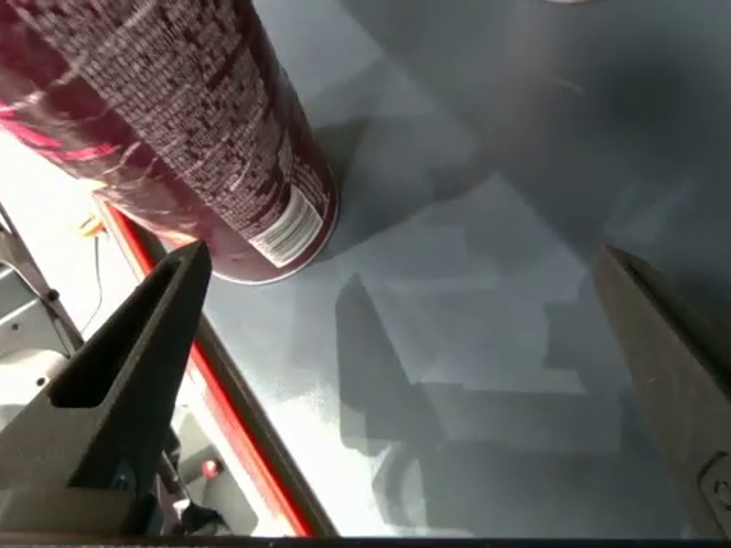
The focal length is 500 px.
(1) If I'm looking through this camera, how far away is the spot at (443, 338)?
Solution: ~195 millimetres.
(2) Depth ordering question: the spot at (287, 442) in front of the spot at (92, 55) relative to the camera?
Solution: No.
(3) Tell me: the spot at (625, 110) or the spot at (148, 31), which is nearer the camera?
Solution: The spot at (148, 31).
(4) Compute the depth of the spot at (594, 402) in camera coordinates.
Solution: ~182 millimetres.
(5) Give the depth of the spot at (596, 428) relative to the camera.
Solution: ~179 millimetres.
